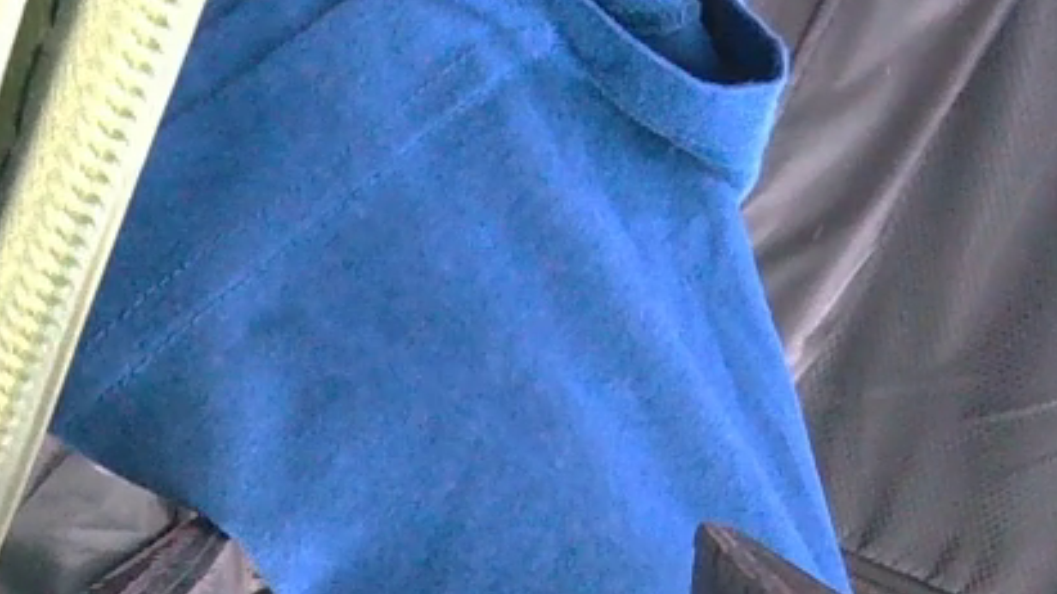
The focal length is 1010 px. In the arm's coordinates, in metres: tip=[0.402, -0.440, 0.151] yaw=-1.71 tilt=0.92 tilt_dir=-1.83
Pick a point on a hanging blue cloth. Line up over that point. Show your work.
Hanging blue cloth: pixel (464, 366)
Going straight down, the gripper lands at: (465, 543)
Error right in the image: about 0.021 m
Error up in the image: about 0.009 m
Image right, in the arm's axes = (cos(yaw), sin(yaw)) = (cos(-1.71), sin(-1.71)) = (-0.139, -0.990)
Image up, in the arm's axes = (-sin(yaw), cos(yaw)) = (0.990, -0.139)
Move = error right * image right + error up * image up = 0.021 * (-0.139, -0.990) + 0.009 * (0.990, -0.139) = (0.006, -0.022) m
Target = tip + move = (0.402, -0.440) + (0.006, -0.022) = (0.408, -0.462) m
Length of the move = sqrt(0.006^2 + (-0.022)^2) = 0.023 m
Lined up already (within 0.02 m)? 0.023 >= 0.02, so no
